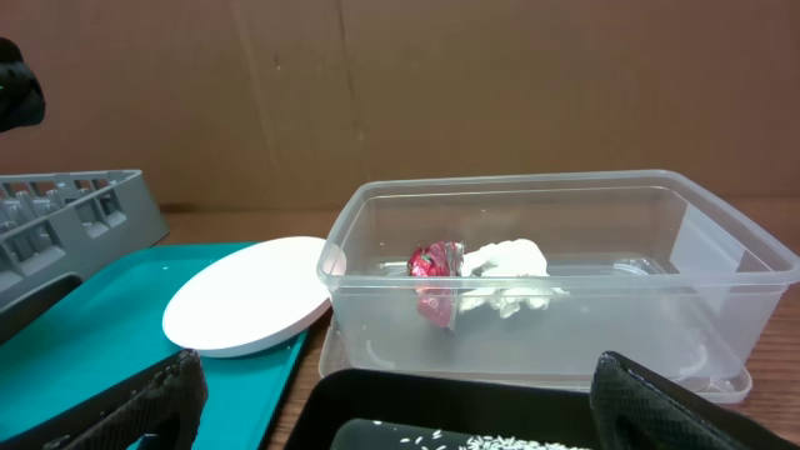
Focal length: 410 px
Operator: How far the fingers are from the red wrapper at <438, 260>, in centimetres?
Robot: 31.3cm
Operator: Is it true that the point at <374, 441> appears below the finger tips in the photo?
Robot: yes
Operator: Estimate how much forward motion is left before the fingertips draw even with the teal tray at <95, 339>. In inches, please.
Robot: 9.8in
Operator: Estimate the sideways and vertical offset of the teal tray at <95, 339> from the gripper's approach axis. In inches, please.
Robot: left 12.1in, down 8.1in
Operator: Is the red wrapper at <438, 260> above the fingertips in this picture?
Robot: yes
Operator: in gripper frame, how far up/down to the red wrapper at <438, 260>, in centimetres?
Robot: down 13.1cm
